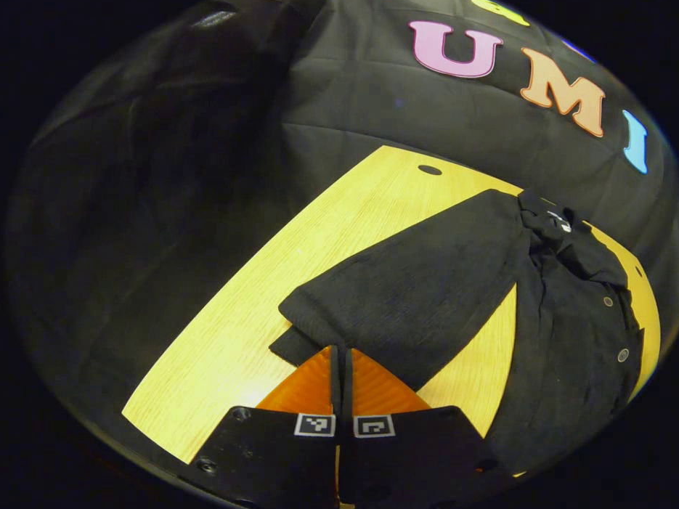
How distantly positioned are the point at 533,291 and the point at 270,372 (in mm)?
249

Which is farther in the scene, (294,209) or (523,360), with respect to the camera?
(294,209)

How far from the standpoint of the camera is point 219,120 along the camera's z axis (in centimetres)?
38.6

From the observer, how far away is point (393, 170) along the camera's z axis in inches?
14.79

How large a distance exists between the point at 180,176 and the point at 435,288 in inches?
18.90

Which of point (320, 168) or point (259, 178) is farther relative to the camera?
point (320, 168)

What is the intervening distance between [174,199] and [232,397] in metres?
0.430

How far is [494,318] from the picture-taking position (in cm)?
15.6

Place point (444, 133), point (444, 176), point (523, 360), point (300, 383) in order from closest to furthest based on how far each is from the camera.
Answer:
point (300, 383)
point (523, 360)
point (444, 176)
point (444, 133)

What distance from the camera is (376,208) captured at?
0.265 metres

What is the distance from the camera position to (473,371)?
0.121 meters

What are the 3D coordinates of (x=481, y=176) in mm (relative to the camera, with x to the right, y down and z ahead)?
(350, -221, 458)

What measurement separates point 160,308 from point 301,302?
0.418m

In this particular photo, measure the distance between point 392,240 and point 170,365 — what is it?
21.8 centimetres

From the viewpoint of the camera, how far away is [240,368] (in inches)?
4.47

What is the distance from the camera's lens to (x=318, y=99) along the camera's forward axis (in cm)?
62.3

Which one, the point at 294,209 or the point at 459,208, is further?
the point at 294,209

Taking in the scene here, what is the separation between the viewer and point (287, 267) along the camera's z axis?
0.598 ft

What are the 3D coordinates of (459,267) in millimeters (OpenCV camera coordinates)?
(113, 14, 195)

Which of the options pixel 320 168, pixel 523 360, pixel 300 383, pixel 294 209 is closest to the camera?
pixel 300 383

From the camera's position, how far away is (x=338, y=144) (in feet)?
2.373

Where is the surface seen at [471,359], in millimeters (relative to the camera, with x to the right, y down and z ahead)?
(94, 86, 129)

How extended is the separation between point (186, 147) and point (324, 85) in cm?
55.0
